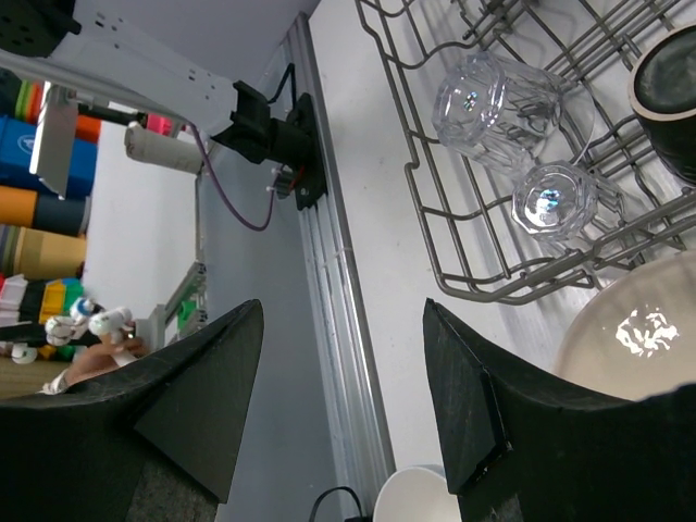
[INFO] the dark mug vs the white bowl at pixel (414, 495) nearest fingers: dark mug
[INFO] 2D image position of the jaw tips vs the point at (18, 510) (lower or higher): higher
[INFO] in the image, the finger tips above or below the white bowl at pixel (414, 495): above
